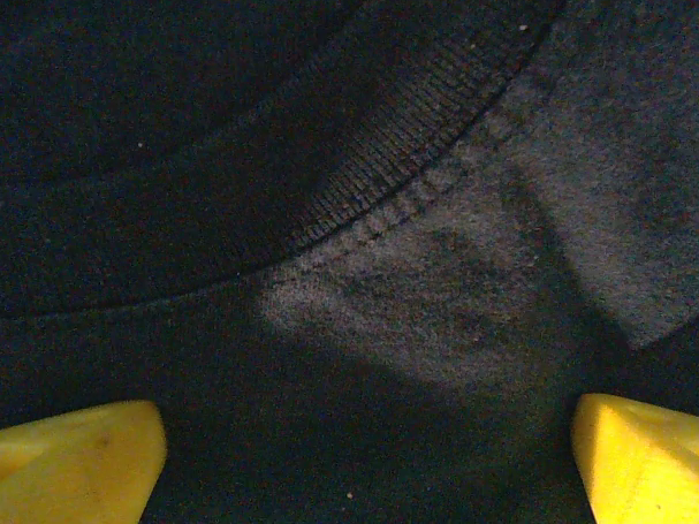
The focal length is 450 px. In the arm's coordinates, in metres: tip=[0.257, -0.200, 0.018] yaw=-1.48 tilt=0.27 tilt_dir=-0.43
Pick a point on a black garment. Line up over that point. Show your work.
Black garment: pixel (403, 317)
Spot straight below the gripper: (364, 413)
Error right in the picture ≈ 0.008 m
Error up in the picture ≈ 0.021 m
Picture right, in the arm's axes = (cos(yaw), sin(yaw)) = (cos(-1.48), sin(-1.48)) = (0.091, -0.996)
Picture up, in the arm's axes = (-sin(yaw), cos(yaw)) = (0.996, 0.091)
Move = error right · picture right + error up · picture up = 0.008 · (0.091, -0.996) + 0.021 · (0.996, 0.091) = (0.022, -0.006) m
Target = tip + move = (0.257, -0.200) + (0.022, -0.006) = (0.279, -0.206) m
Distance to move = √(0.022² + (-0.006)²) = 0.023 m
Lined up to begin with (within 0.02 m)? 0.023 ≥ 0.02, so no
